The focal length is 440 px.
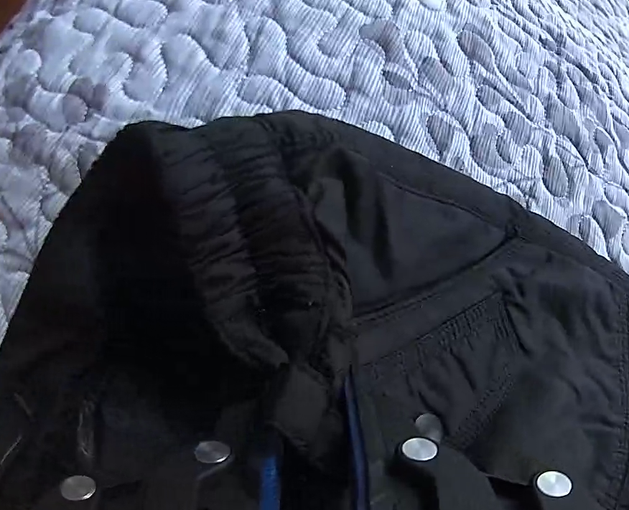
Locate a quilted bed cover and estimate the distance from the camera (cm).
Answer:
[314,16], 20.1 cm

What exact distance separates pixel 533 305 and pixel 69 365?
0.177 meters

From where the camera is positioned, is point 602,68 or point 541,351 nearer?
point 541,351

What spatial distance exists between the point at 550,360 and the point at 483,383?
0.037 meters

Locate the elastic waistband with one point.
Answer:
(241, 224)

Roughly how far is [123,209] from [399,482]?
11.7cm

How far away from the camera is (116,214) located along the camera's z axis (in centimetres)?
13.8

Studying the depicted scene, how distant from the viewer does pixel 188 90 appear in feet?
0.591

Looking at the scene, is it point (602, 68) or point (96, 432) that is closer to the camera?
point (96, 432)

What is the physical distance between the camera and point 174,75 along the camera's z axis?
181mm

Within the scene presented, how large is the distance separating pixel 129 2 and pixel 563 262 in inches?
9.74

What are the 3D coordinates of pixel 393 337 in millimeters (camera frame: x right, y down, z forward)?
(26, 28, 146)

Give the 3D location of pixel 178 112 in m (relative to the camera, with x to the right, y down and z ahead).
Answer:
(-0.058, -0.061, 0.177)

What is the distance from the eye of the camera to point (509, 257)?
0.173m

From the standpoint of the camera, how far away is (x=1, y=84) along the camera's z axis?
16.6 cm

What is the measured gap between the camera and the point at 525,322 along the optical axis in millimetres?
163

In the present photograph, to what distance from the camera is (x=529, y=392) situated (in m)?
0.150

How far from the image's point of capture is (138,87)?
0.176 m

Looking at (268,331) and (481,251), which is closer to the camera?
(268,331)
